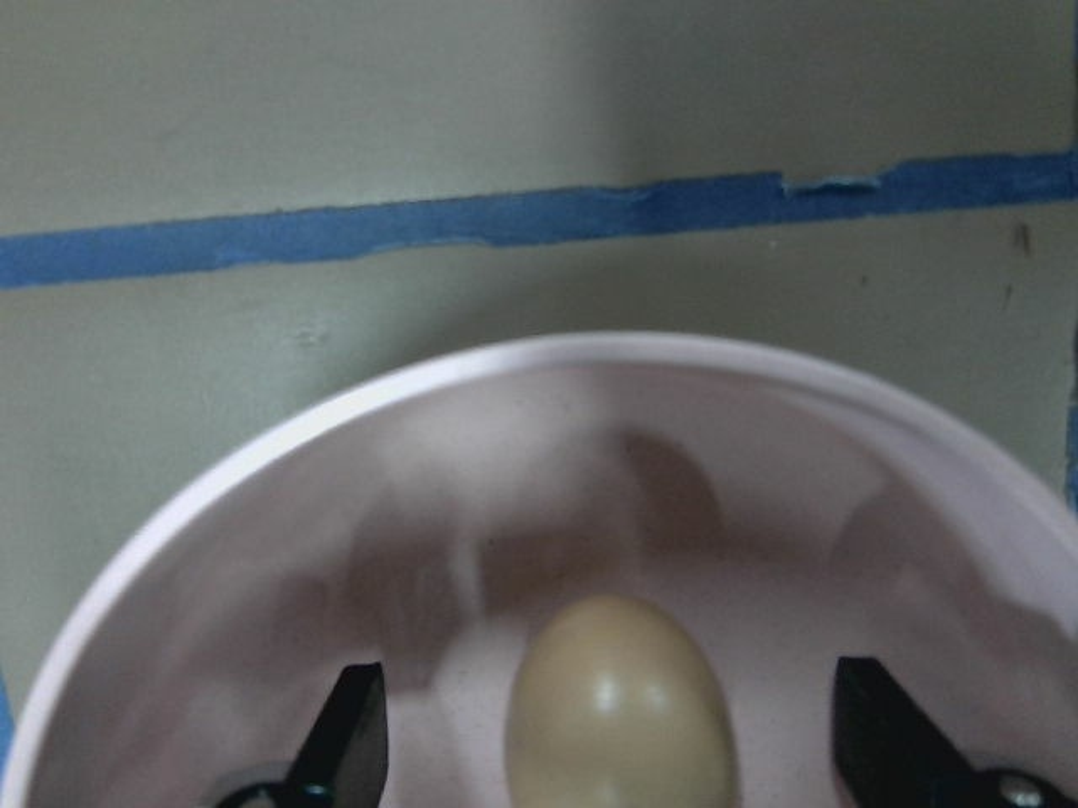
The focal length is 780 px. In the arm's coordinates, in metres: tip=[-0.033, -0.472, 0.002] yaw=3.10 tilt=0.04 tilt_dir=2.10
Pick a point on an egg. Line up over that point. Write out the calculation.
Egg: at (622, 689)
Going straight down, the gripper lands at: (604, 686)
Gap right in the image: about 0.003 m
Gap up in the image: about 0.003 m
Image right, in the arm's axes = (cos(yaw), sin(yaw)) = (cos(3.10), sin(3.10)) = (-0.999, 0.042)
Image up, in the arm's axes = (-sin(yaw), cos(yaw)) = (-0.042, -0.999)
Move = gap right * image right + gap up * image up = 0.003 * (-0.999, 0.042) + 0.003 * (-0.042, -0.999) = (-0.003, -0.003) m
New position = tip + move = (-0.033, -0.472) + (-0.003, -0.003) = (-0.036, -0.475) m
Length of the move = sqrt((-0.003)^2 + (-0.003)^2) = 0.004 m
Lined up before the move (within 0.02 m)? 0.004 < 0.02, so yes
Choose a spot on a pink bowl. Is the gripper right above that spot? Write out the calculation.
Pink bowl: at (506, 361)
Going straight down, the gripper lands at: (604, 686)
Gap right in the image: about -0.018 m
Gap up in the image: about 0.067 m
Image right, in the arm's axes = (cos(yaw), sin(yaw)) = (cos(3.10), sin(3.10)) = (-0.999, 0.042)
Image up, in the arm's axes = (-sin(yaw), cos(yaw)) = (-0.042, -0.999)
Move = gap right * image right + gap up * image up = -0.018 * (-0.999, 0.042) + 0.067 * (-0.042, -0.999) = (0.015, -0.068) m
New position = tip + move = (-0.033, -0.472) + (0.015, -0.068) = (-0.018, -0.540) m
Length of the move = sqrt(0.015^2 + (-0.068)^2) = 0.070 m
Lined up (within 0.02 m)? 0.070 >= 0.02, so no
